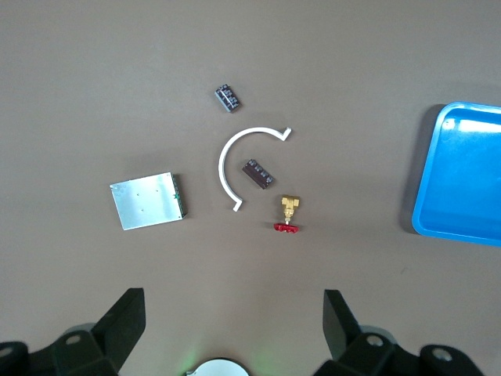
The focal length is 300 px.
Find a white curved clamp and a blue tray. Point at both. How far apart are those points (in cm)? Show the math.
White curved clamp: at (260, 129), depth ≈ 59.8 cm
Blue tray: at (458, 201), depth ≈ 61.9 cm
Offset across the image ≈ 43.3 cm
Depth offset = 61.9 − 59.8 = 2.1 cm
Total distance = √(offset across the image² + depth offset²) = √(43.3² + 2.1²) = 43.4 cm
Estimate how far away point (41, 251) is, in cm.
68.3
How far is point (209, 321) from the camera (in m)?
0.699
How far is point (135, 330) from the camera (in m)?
0.140
